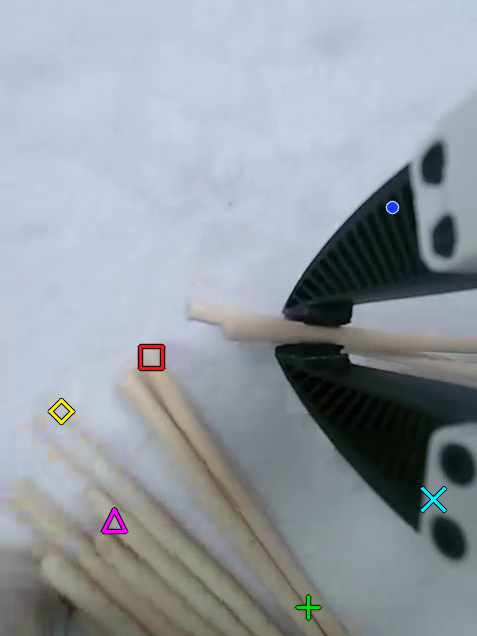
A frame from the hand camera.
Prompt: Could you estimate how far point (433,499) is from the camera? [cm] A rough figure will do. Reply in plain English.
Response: 8 cm, roughly.

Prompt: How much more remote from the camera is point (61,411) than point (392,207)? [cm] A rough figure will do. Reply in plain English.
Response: Estimated 2 cm.

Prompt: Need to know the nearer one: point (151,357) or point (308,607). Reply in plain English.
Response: Should be point (151,357).

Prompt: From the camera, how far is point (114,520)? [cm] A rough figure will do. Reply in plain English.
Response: That's 12 cm.

